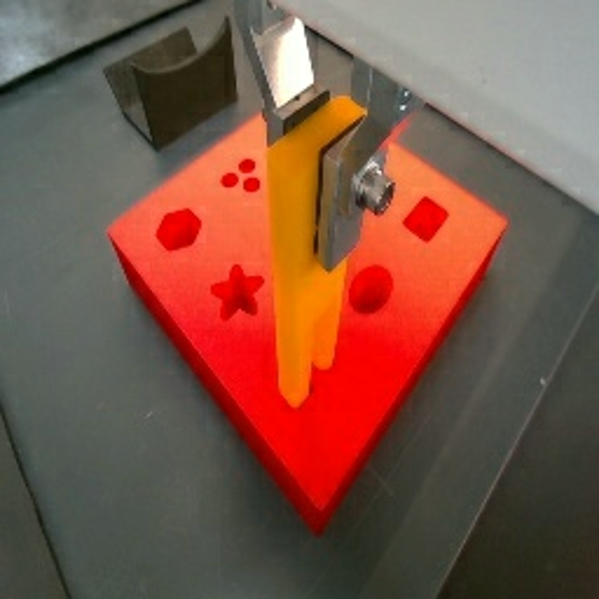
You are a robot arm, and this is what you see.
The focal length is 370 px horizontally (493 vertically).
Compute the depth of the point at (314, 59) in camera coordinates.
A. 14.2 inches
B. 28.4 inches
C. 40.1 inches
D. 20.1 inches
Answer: D
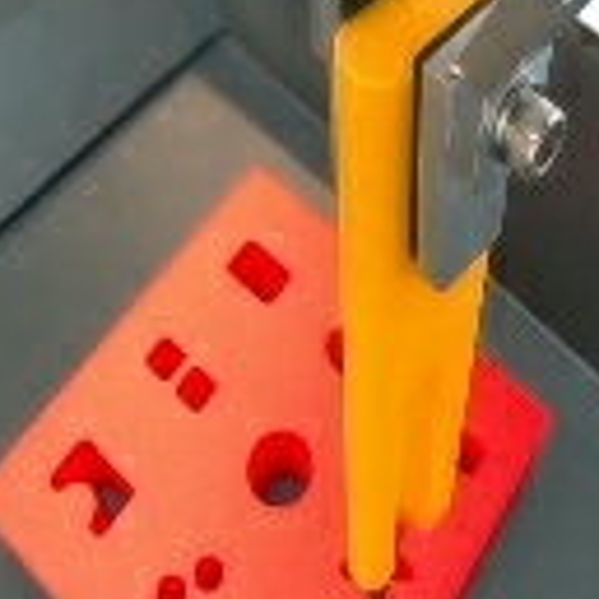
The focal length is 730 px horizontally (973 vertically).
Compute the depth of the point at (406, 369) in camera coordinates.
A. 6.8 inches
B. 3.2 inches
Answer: A
